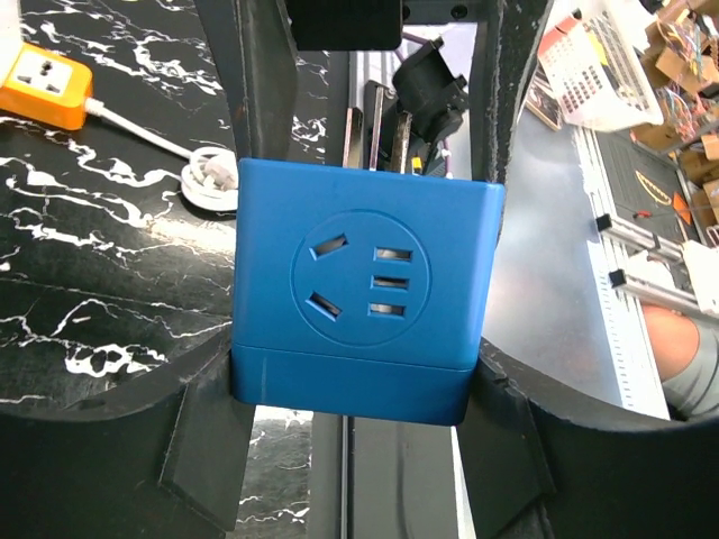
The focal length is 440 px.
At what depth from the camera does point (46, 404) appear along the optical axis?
12.11 inches

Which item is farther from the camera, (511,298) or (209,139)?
(511,298)

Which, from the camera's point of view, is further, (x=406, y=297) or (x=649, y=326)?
(x=649, y=326)

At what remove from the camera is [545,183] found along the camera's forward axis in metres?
0.762

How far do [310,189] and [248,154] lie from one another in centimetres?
3.5

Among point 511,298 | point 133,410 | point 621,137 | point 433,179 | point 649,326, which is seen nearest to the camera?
point 133,410

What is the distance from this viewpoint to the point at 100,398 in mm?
81

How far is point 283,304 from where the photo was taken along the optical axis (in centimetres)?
10.1

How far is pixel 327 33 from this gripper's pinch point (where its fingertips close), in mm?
107

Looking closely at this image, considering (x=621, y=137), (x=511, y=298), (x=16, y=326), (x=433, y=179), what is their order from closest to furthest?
(x=433, y=179)
(x=16, y=326)
(x=511, y=298)
(x=621, y=137)

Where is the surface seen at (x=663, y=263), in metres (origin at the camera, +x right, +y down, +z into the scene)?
(0.608, -0.021, 0.873)

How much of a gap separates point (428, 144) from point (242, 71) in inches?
17.69

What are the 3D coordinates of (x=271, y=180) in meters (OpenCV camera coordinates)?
(-0.020, -0.021, 0.096)

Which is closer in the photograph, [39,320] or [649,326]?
[39,320]

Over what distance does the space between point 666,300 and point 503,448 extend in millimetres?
887

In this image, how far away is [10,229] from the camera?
0.334 metres

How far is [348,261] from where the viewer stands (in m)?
0.098

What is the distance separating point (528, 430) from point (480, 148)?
7.4cm

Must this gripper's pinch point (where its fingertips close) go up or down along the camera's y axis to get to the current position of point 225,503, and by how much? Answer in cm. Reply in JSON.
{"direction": "down", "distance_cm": 3.7}

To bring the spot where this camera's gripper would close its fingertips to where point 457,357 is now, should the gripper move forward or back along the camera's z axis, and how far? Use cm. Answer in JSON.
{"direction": "back", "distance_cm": 4.6}

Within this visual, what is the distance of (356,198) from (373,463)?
1.231 ft

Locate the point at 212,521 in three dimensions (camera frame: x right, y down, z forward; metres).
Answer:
(-0.034, 0.056, 0.098)

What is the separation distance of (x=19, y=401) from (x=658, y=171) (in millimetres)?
4047

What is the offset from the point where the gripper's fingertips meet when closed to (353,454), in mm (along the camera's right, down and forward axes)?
(-5, 150, 261)

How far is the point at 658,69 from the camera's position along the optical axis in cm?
314.0

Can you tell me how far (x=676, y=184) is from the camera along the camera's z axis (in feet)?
11.318

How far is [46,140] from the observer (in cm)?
36.9
